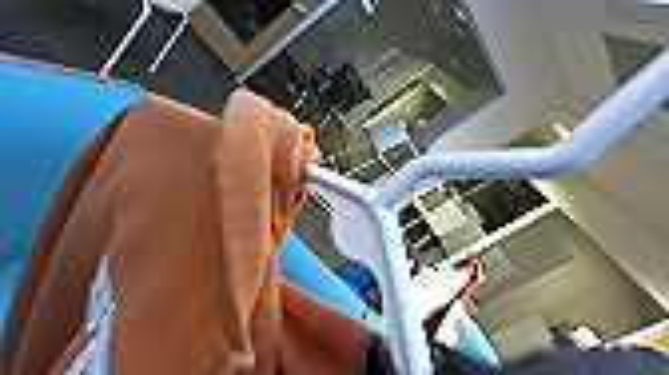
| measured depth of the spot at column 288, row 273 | 75.3 cm. |
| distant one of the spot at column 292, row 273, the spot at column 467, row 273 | The spot at column 467, row 273. |
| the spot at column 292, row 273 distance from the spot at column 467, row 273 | 100.0 cm. |
